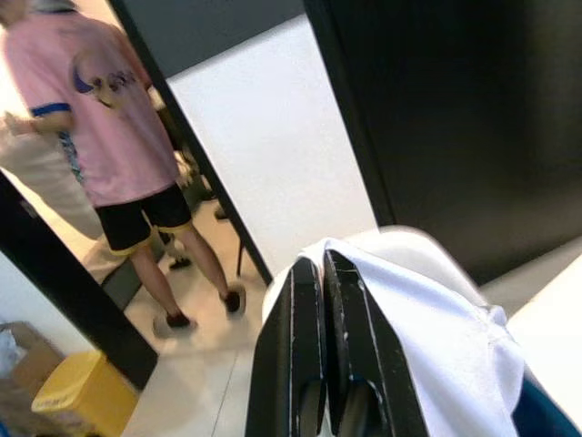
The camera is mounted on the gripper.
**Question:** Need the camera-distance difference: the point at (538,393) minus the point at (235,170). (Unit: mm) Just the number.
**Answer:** -590

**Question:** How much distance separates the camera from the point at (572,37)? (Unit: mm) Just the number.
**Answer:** 912

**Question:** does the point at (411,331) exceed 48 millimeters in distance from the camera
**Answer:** yes

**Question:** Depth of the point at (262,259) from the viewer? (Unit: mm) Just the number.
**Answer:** 996

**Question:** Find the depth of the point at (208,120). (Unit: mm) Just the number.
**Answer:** 865

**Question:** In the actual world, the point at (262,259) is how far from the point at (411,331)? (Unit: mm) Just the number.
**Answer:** 896

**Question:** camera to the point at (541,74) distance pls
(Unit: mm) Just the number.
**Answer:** 927

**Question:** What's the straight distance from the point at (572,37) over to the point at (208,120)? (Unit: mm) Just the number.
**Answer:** 930

